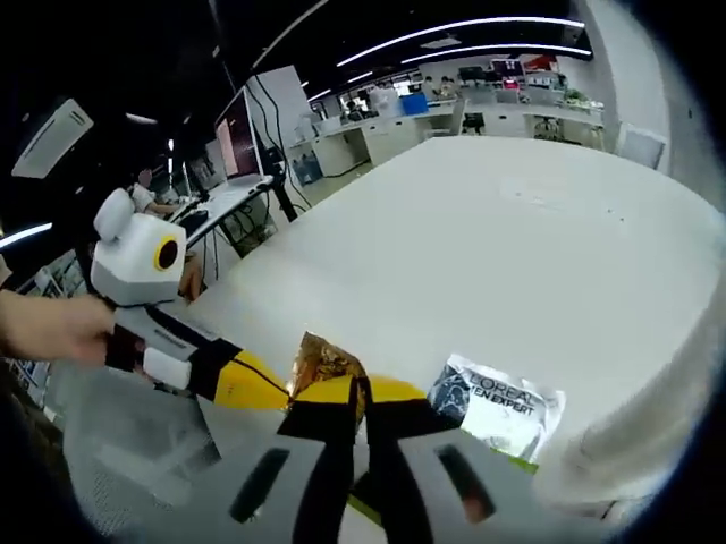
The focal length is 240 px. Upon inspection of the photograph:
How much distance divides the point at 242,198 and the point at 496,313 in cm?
52.7

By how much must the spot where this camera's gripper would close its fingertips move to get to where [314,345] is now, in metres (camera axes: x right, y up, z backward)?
(-0.040, 0.010, -0.011)

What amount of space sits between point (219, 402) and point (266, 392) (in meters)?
0.032

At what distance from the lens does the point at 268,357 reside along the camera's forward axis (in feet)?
0.868

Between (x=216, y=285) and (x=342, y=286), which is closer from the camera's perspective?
(x=342, y=286)

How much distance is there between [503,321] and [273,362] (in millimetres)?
257

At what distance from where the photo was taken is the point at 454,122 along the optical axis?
1703mm

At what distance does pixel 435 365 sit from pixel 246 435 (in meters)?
0.206

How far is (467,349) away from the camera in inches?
7.74

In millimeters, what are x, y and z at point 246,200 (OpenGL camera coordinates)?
(-263, 162, -487)

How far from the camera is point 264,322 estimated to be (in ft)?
1.046

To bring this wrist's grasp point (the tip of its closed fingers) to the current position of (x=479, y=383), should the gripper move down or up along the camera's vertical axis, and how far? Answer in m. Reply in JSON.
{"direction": "down", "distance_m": 0.039}

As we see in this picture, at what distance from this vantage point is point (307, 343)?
139mm

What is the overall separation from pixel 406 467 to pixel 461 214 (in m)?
0.393

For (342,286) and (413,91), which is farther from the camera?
(413,91)

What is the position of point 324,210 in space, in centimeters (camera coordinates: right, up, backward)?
(-9.1, 15.1, -58.0)

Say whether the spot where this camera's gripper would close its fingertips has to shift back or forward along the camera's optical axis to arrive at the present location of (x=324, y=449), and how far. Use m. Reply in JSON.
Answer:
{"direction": "back", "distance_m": 0.074}

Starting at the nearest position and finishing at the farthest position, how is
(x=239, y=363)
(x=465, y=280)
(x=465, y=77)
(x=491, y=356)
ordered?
(x=239, y=363)
(x=491, y=356)
(x=465, y=280)
(x=465, y=77)

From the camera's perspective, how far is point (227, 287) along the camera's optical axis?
1.453ft

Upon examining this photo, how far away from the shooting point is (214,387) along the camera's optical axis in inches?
4.32

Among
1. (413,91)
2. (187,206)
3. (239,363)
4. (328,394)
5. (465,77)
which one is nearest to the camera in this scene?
(328,394)

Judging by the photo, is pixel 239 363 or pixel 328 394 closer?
pixel 328 394

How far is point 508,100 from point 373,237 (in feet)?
13.426

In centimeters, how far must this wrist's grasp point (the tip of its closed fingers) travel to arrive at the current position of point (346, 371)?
2.0

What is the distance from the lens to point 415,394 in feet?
0.273

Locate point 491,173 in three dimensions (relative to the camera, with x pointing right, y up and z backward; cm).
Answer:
(31.0, 23.0, -47.3)

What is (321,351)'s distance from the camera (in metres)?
0.137
